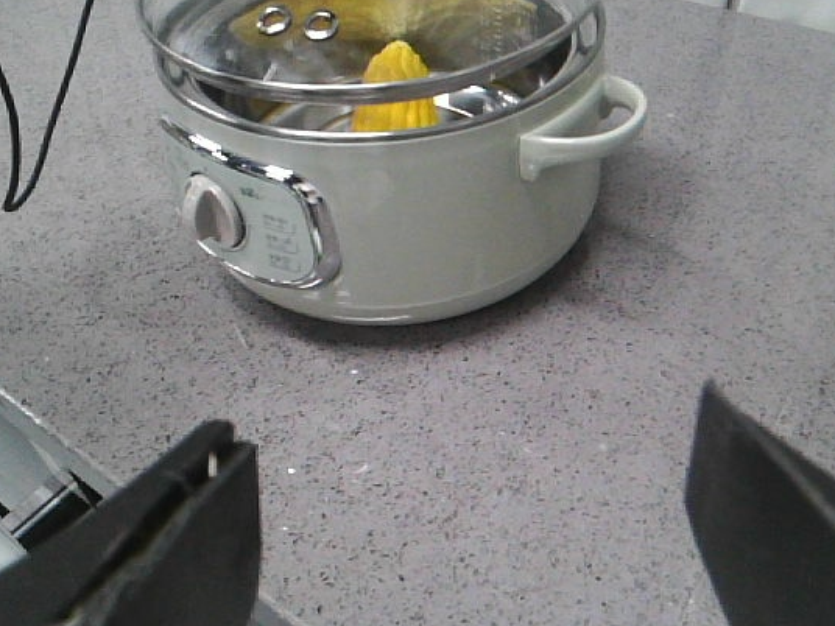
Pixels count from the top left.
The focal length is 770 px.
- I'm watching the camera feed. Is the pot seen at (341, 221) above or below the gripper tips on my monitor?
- Above
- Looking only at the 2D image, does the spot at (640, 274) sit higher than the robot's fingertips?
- Yes
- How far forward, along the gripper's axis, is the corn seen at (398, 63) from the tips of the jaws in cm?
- Around 37.0 centimetres
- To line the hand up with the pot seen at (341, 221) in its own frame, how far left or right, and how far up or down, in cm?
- 5.6 centimetres to the left and 3.6 centimetres down
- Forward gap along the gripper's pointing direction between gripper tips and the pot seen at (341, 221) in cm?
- Around 23.6 centimetres
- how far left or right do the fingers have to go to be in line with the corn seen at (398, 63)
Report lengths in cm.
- 3.9 centimetres to the left
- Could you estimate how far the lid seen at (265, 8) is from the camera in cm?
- Around 45.8 centimetres
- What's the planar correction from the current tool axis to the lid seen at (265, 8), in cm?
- 11.7 centimetres to the left and 5.0 centimetres up
